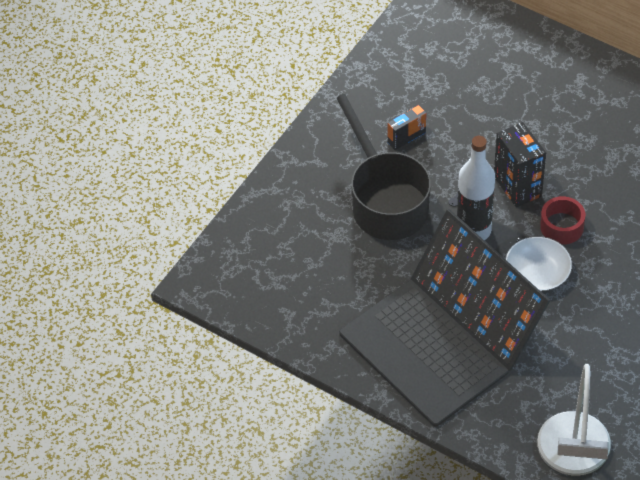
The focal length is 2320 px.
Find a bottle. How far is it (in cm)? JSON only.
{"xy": [477, 190], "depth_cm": 485.6}
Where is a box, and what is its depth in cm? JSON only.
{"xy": [406, 127], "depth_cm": 512.2}
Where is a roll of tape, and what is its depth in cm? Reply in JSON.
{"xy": [565, 208], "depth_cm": 503.3}
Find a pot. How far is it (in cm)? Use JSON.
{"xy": [387, 188], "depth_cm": 509.1}
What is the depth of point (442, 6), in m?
5.413
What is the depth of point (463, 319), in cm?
485.4
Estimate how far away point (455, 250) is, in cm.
484.3
